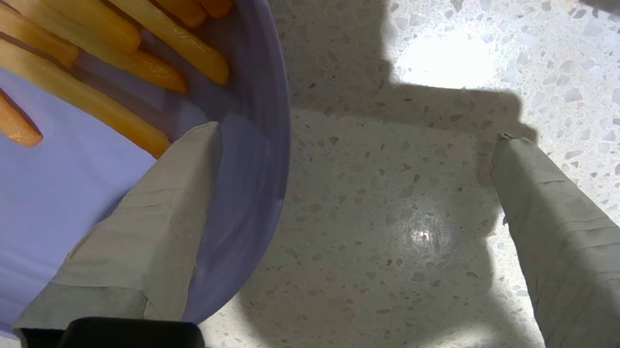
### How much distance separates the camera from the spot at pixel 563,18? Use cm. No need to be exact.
11 cm, roughly.

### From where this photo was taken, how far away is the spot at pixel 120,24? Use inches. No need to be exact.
About 5 in from the camera.

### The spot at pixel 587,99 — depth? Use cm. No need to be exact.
12 cm or so.

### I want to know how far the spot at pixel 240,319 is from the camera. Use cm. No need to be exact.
About 18 cm from the camera.

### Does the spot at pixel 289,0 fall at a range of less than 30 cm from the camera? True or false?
True

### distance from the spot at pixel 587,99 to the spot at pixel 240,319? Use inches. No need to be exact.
Looks like 6 in.

